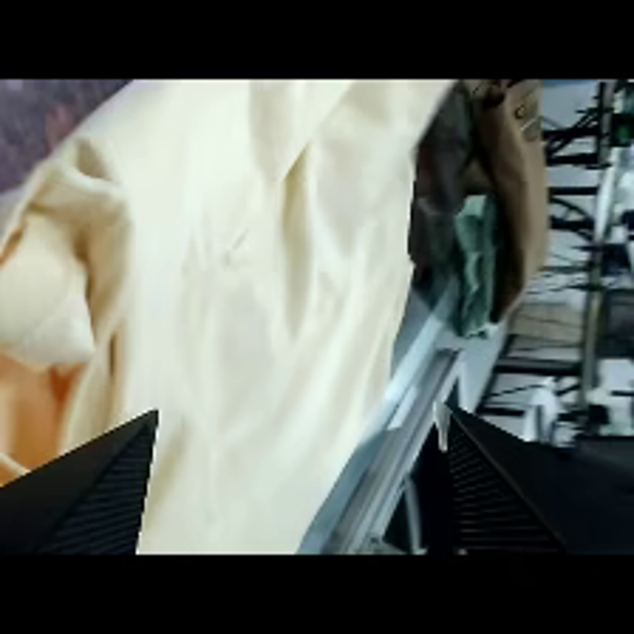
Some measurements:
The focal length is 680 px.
**Question:** So is the spot at x=411, y=496 further from the camera than 200 centimetres, would you say?
**Answer:** Nope.

**Question:** How far back from the lens is the spot at x=459, y=100 (centimetres)?
**Answer:** Somewhere near 79 centimetres.

**Question:** Given the spot at x=406, y=403 and the spot at x=233, y=148, return the one closer to the camera.
**Answer:** It looks like the spot at x=233, y=148 is nearer.

**Question:** Distance between the spot at x=411, y=496 and the spot at x=406, y=403 please
(in centimetres)
**Answer:** Around 10 centimetres.

